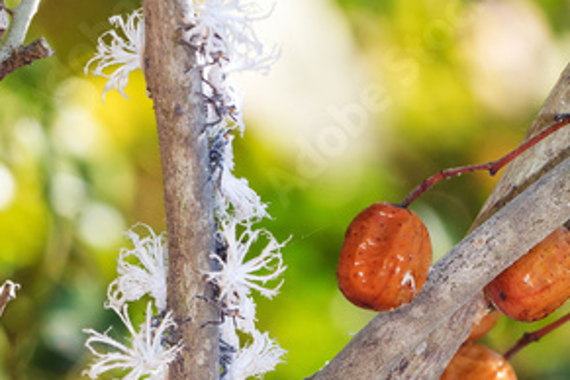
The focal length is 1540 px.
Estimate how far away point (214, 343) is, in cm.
18.8
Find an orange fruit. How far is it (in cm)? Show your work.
Location: (384, 257)
Endpoints: (367, 308), (400, 208)
Size in pixels = sqrt((400 - 367)^2 + (308 - 208)^2) = 105 px
Physical size ≈ 1.3 cm
Distance from the camera = focal length * physical size / size in pixels = 1540 * 1.3 / 105 = 19.1 cm
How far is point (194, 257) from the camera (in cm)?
18.4
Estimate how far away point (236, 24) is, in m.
0.176
